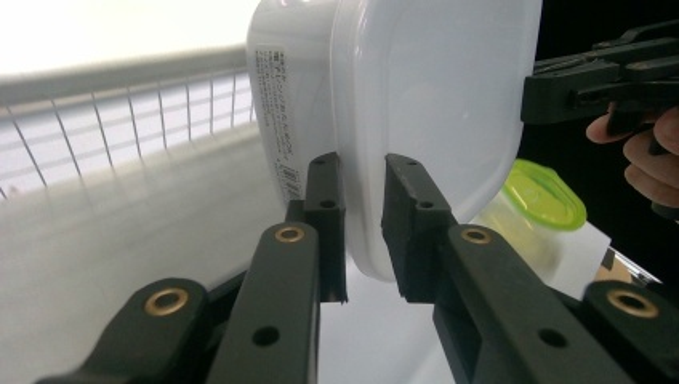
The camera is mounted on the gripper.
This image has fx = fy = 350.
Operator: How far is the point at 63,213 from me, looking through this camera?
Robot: about 27.0 cm
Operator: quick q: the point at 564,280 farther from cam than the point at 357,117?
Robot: yes
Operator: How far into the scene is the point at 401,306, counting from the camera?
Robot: about 31.6 cm
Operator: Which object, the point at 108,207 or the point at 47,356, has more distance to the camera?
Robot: the point at 108,207
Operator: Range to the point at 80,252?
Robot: about 25.4 cm
